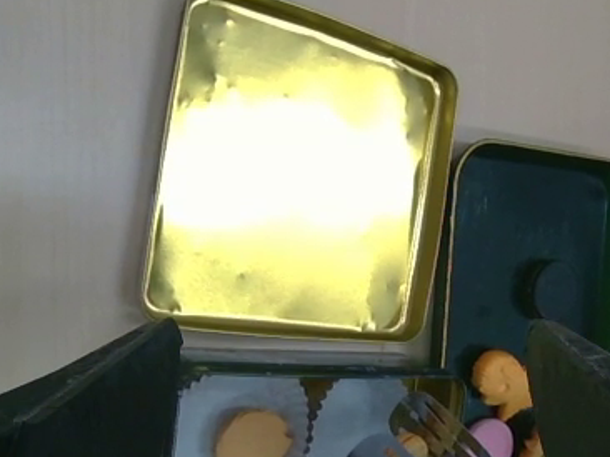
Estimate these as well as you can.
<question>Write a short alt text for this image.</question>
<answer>Bright light reflects off a shiny metal tray seen from above between two dark gripper fingers.</answer>
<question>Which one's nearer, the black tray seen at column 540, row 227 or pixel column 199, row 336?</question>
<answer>Pixel column 199, row 336.</answer>
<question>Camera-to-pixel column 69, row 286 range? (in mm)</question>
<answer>Roughly 323mm.</answer>
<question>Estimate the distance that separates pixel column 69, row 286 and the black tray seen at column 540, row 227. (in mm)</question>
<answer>Roughly 315mm.</answer>
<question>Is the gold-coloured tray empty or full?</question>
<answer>Empty</answer>
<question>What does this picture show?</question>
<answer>A robot gripper's view looking down on a shiny gold-coloured tray on a pale surface, beside two other trays or tins holding small objects.</answer>
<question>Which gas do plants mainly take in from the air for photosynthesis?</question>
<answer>Carbon dioxide</answer>
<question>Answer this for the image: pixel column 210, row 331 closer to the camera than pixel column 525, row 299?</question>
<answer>Yes.</answer>
